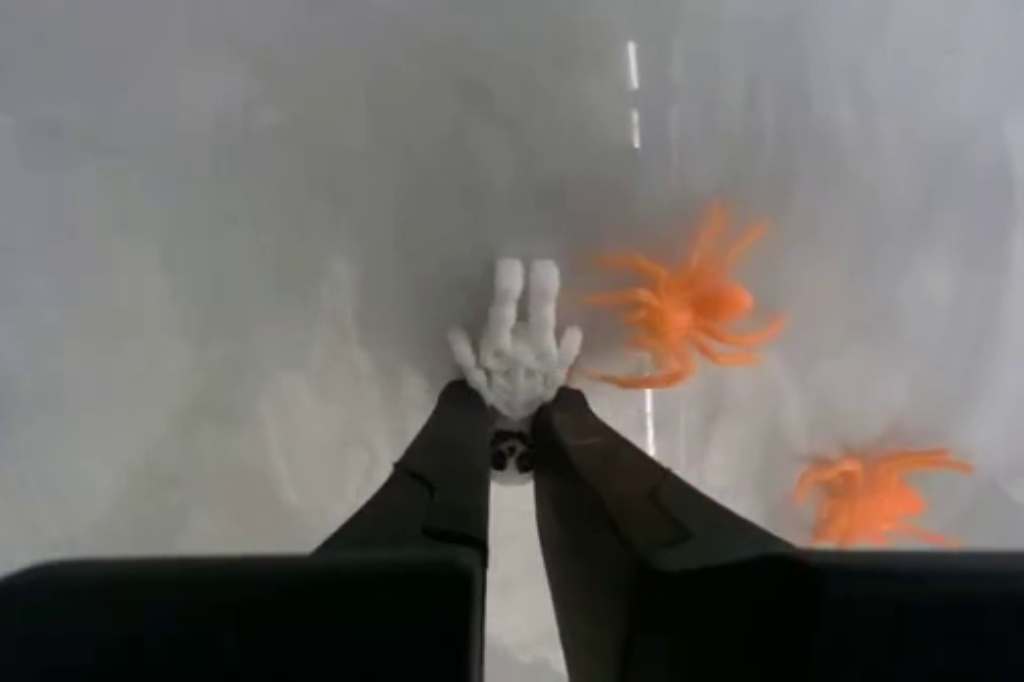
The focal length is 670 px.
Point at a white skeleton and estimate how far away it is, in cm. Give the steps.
Position in the image: (518, 373)
Edges: (482, 395), (558, 279)
Span in the image = √((558 - 482)² + (395 - 279)²) = 139 px
Physical span ≈ 2.1 cm
Distance from the camera = focal length · physical span / span in the image = 670 · 2.1 / 139 = 10.1 cm
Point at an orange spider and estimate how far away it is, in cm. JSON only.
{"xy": [870, 499], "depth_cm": 11.8}
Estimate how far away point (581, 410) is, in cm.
9.6
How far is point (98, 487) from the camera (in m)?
0.120
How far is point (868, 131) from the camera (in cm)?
9.4
